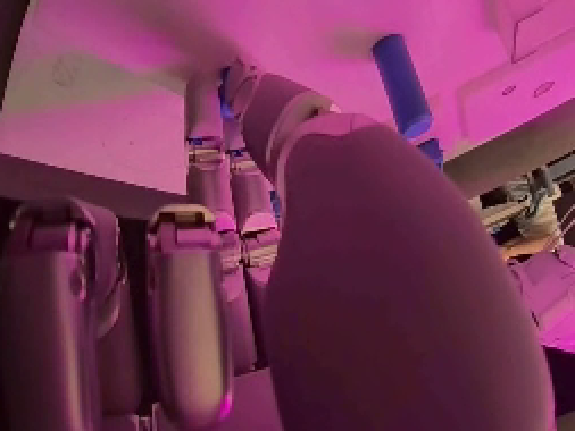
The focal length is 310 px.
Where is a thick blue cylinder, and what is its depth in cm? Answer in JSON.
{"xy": [412, 116], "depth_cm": 12.1}
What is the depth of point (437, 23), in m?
0.144
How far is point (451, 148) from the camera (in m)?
0.304
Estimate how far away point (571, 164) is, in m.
1.100
